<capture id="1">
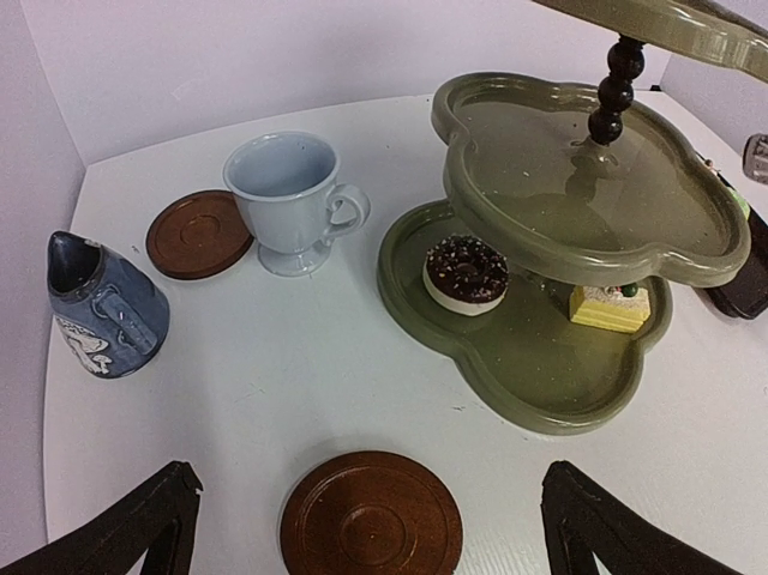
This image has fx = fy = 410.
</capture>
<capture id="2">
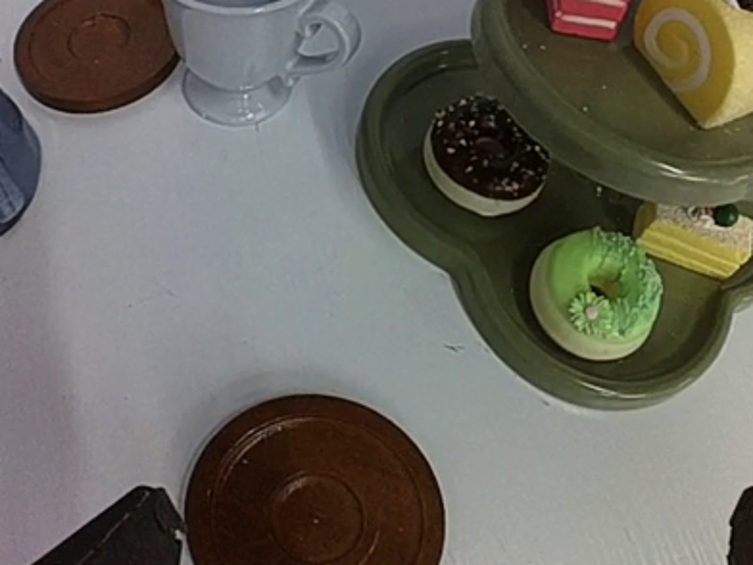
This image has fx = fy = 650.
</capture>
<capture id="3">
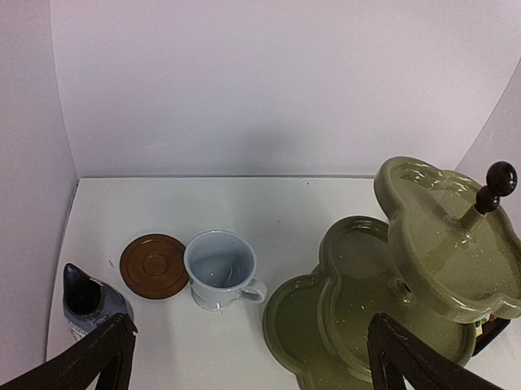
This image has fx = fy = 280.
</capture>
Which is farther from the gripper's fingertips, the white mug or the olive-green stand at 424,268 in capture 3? The white mug.
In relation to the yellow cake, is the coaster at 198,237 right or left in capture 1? Left.
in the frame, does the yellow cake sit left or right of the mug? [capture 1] Right.
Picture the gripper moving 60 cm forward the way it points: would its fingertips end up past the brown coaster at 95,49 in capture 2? Yes.
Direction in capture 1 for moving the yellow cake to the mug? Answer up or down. Up.
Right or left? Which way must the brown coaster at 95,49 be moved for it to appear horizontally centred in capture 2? Right.
